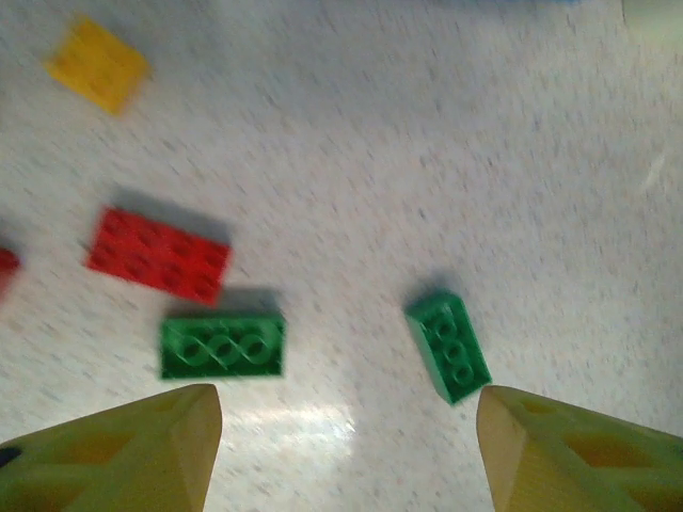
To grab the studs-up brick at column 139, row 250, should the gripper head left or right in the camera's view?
Left

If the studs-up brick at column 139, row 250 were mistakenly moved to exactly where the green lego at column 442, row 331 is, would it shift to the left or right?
Right

